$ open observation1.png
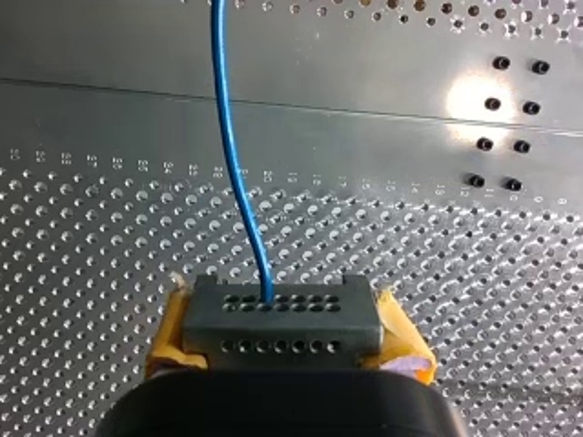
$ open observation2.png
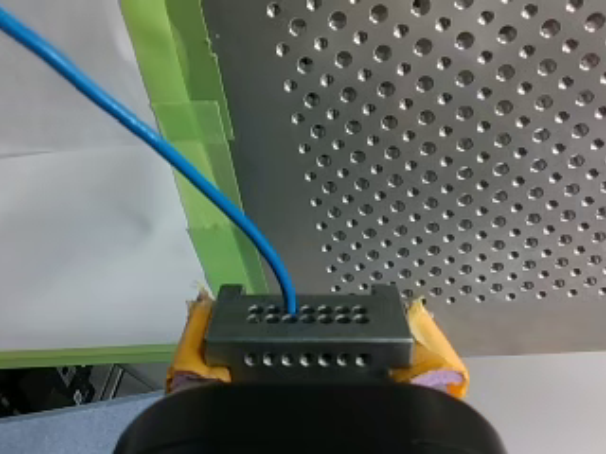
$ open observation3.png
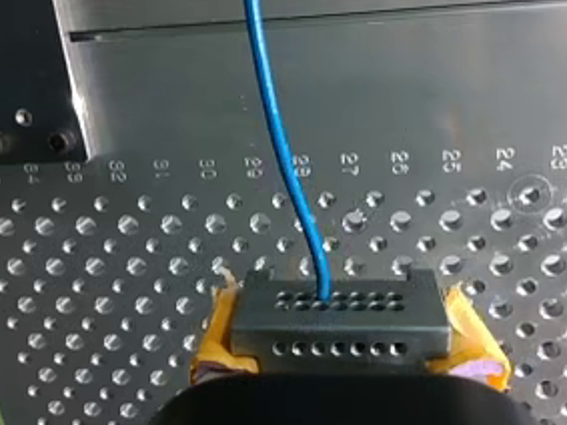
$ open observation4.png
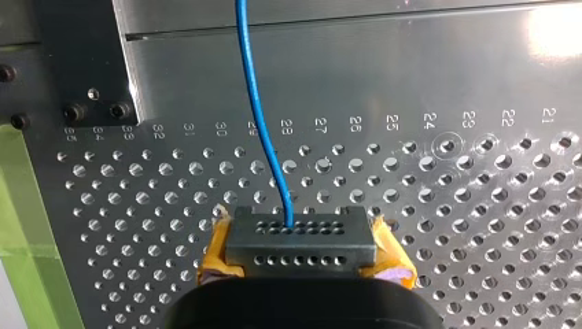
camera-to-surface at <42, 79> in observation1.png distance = 413 mm
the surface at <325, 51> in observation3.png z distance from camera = 228 mm
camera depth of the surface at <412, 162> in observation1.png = 442 mm
